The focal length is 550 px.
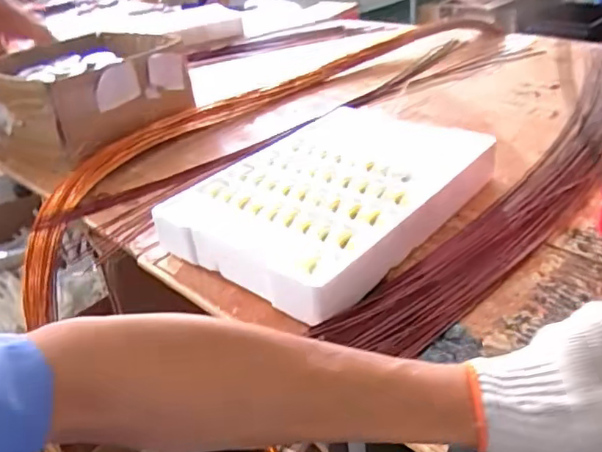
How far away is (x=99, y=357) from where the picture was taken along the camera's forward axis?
0.315 metres

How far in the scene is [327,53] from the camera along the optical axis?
65.63 inches

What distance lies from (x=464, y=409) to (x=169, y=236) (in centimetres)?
49.7

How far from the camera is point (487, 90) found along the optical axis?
1.152m

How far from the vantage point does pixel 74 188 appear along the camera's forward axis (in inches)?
37.64

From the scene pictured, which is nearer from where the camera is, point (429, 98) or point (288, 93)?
point (429, 98)

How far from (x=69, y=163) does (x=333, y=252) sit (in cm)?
58.8

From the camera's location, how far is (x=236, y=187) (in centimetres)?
79.0

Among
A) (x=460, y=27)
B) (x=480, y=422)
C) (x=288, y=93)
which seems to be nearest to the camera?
(x=480, y=422)

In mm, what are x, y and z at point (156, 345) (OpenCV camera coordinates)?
(-84, 69, 321)

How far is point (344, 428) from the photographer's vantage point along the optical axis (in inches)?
12.42

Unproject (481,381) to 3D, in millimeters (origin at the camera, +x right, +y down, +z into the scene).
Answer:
(100, 86, 307)

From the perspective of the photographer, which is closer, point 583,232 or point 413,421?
point 413,421

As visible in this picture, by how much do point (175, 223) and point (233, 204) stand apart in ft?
0.293

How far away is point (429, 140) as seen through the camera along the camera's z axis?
0.814 meters

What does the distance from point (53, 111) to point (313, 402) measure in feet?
2.740

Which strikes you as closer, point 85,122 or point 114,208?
point 114,208

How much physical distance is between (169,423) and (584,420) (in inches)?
8.63

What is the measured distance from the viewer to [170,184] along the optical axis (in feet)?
3.060

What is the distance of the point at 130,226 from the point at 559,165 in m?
0.642

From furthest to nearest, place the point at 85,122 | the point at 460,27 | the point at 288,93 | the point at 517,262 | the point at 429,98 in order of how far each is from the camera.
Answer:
1. the point at 460,27
2. the point at 288,93
3. the point at 429,98
4. the point at 85,122
5. the point at 517,262

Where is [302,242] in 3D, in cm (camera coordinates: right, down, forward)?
(0.1, 1.9, 64.2)

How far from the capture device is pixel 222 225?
27.10 inches
